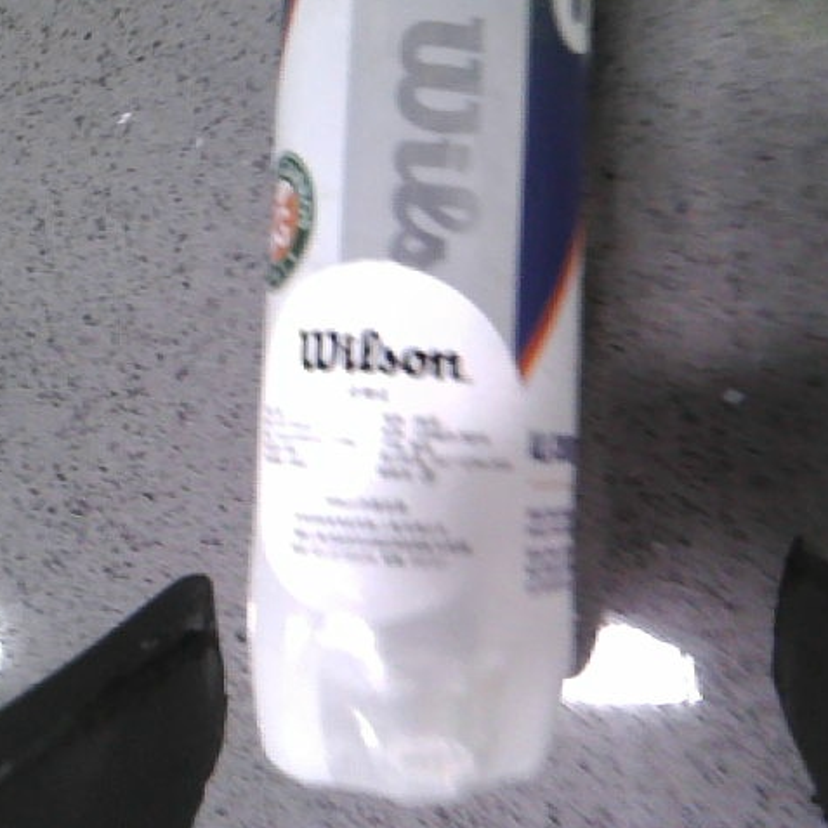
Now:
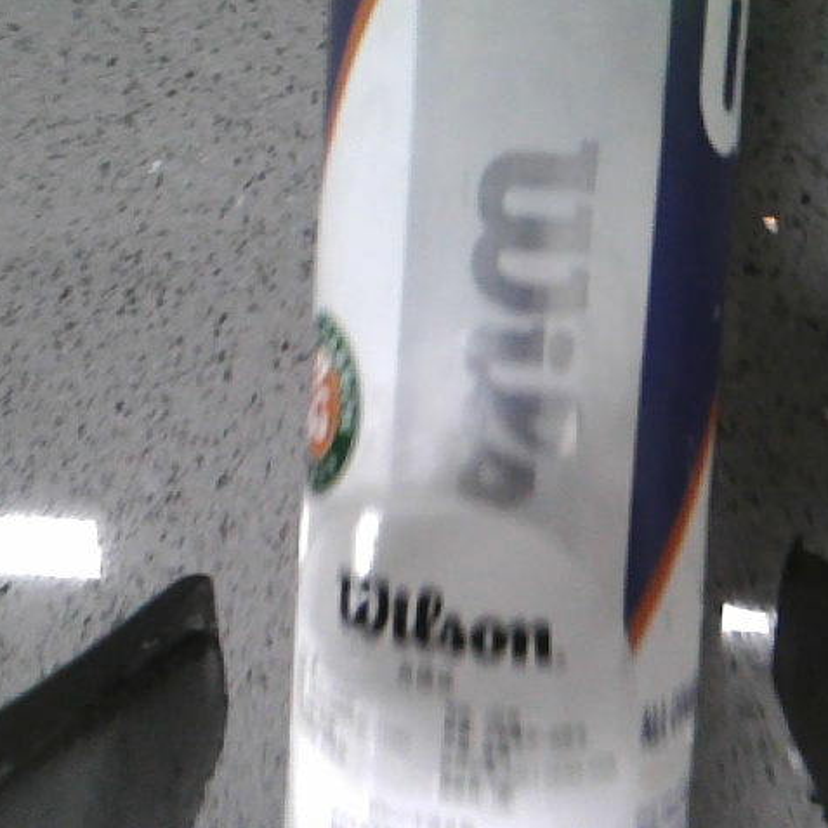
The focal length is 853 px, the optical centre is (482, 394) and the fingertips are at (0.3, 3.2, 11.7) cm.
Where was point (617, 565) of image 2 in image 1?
[508, 314]
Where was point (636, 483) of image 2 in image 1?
[521, 258]
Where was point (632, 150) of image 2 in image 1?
[509, 25]
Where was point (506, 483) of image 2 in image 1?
[423, 250]
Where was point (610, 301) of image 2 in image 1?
[496, 128]
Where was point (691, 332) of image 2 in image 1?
[555, 162]
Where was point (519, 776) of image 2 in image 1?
[440, 465]
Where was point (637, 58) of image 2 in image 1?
out of view
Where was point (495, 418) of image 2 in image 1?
[415, 205]
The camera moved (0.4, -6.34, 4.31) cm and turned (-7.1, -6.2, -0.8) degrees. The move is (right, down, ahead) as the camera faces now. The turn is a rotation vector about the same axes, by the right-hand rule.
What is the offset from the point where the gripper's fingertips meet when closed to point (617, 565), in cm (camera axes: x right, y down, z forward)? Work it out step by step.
Match in image 1: (508, 314)
Lens distortion: small
Corrected for the turn = (508, 314) rotated by (7.1, 6.2, 0.8) degrees = (605, 205)
Disparity in y = 205 − 565 = -360 px
Pixels from centre = 205 − 394 = -189 px
Depth = (focal length × move down − pixels from centre × move ahead) ÷ disparity = (853 × (-6.34) − (-189) × 4.31) ÷ (-360) = (-5408.02 − (-814.59)) ÷ (-360) = -4593.43 ÷ (-360) = 12.8 cm
Right of the camera = (x − centre x) × depth ÷ focal length = (617 − 482) × 12.8 ÷ 853 = 2.0 cm
Down from the camera = (y − centre y) × depth ÷ focal length = (565 − 394) × 12.8 ÷ 853 = 2.6 cm
From the fingertips = (right, down, depth) − fingertips = (2.0, 2.6, 12.8) − (0.3, 3.2, 11.7) = (1.7, -0.6, 1.1) cm
If I closed now, would that point be between the fingertips? maybe
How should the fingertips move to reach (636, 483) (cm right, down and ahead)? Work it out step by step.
Match in image 1: (521, 258)
Lens distortion: small
Corrected for the turn = (521, 258) rotated by (7.1, 6.2, 0.8) degrees = (620, 146)
Disparity in y = 146 − 483 = -337 px
Pixels from centre = 146 − 394 = -248 px
Depth = (focal length × move down − pixels from centre × move ahead) ÷ disparity = (853 × (-6.34) − (-248) × 4.31) ÷ (-337) = (-5408.02 − (-1068.88)) ÷ (-337) = -4339.14 ÷ (-337) = 12.9 cm
Right of the camera = (x − centre x) × depth ÷ focal length = (636 − 482) × 12.9 ÷ 853 = 2.3 cm
Down from the camera = (y − centre y) × depth ÷ focal length = (483 − 394) × 12.9 ÷ 853 = 1.3 cm
From the fingertips = (right, down, depth) − fingertips = (2.3, 1.3, 12.9) − (0.3, 3.2, 11.7) = (2.0, -1.9, 1.2) cm
If I closed now, would that point be between the fingertips? no
